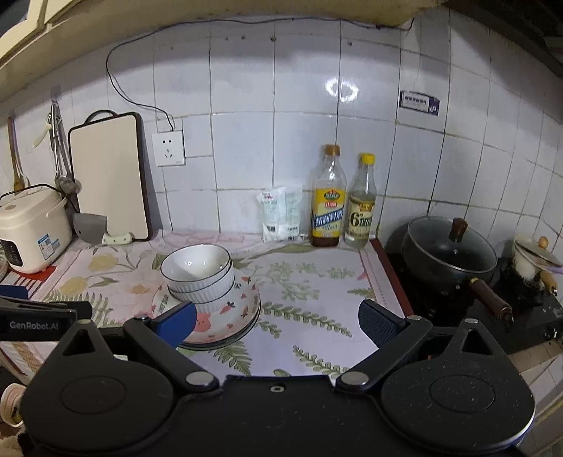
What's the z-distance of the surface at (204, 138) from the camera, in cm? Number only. 61.2
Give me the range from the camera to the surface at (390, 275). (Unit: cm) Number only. 59.5
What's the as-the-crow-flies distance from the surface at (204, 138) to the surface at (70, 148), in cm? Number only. 44.9
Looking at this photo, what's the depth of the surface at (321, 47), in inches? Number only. 19.0
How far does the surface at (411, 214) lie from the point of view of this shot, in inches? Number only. 27.5
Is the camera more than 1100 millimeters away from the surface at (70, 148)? nope
